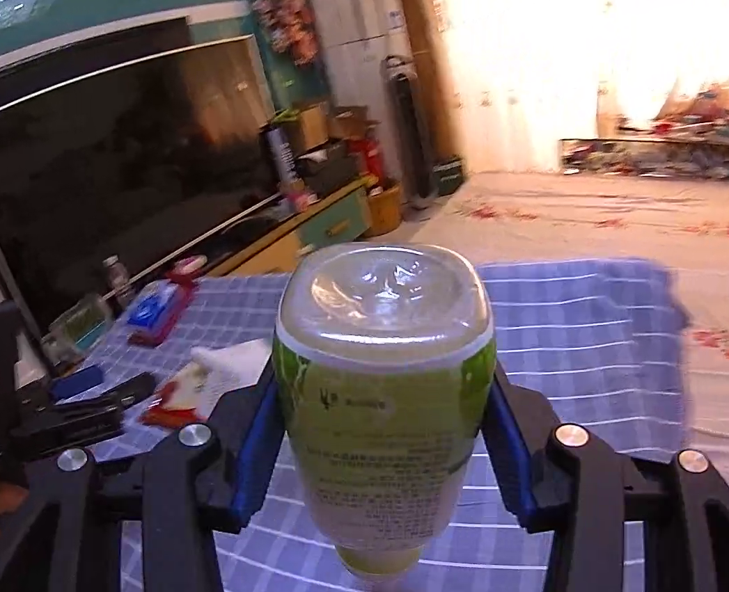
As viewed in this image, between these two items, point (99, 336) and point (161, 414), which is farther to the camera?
point (99, 336)

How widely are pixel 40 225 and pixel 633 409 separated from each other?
169.9 centimetres

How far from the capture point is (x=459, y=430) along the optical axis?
0.09 meters

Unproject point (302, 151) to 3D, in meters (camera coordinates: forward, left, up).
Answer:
(2.039, 0.314, 0.716)

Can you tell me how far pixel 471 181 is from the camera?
7.785 feet

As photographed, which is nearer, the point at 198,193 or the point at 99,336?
the point at 99,336

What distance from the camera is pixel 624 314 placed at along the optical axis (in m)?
0.34

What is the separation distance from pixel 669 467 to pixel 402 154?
2.51 metres

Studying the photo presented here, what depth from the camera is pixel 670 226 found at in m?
1.38

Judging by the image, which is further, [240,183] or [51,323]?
[240,183]

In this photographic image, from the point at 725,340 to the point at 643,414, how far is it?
95.5 centimetres

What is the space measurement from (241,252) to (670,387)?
159.1 cm

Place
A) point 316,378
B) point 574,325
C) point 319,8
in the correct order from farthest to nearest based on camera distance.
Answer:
point 319,8 → point 574,325 → point 316,378

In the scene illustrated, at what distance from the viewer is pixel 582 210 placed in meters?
1.70

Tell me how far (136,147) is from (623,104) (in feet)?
8.51

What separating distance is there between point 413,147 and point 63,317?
6.574 feet

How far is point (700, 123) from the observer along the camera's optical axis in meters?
1.68

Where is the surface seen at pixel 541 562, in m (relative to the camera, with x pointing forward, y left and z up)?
(0.195, -0.097, -0.156)

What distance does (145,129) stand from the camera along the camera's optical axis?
1.51m

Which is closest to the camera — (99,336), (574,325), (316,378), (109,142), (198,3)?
(316,378)

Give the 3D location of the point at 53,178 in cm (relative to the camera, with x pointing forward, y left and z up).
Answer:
(122.5, 114.8, 39.0)

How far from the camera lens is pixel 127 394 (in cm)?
27.4

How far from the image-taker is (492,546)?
0.700 feet
